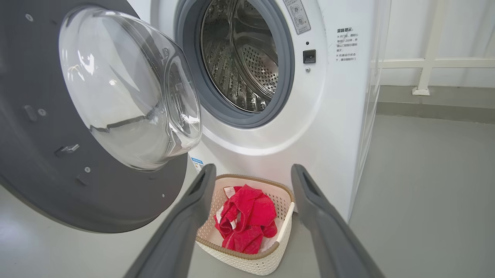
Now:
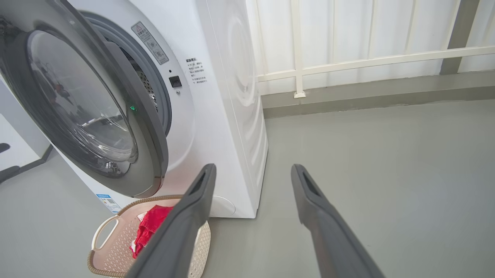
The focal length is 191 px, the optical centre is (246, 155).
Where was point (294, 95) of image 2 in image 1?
[413, 91]
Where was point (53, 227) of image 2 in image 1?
hidden
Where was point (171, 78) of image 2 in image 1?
[305, 52]
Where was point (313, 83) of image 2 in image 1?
[442, 80]
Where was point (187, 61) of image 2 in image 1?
[338, 31]
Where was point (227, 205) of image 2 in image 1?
hidden
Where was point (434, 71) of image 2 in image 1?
out of view
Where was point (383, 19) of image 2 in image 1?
out of view
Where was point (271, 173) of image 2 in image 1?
[369, 181]
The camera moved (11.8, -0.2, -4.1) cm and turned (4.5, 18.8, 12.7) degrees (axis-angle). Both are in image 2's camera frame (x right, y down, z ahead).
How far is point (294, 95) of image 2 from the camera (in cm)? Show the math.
Same point in image 1: (413, 91)
Lens distortion: too large to triangulate
Depth ≈ 134.9 cm
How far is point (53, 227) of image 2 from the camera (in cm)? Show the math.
Same point in image 1: hidden, so can't triangulate
Depth ≈ 87.3 cm
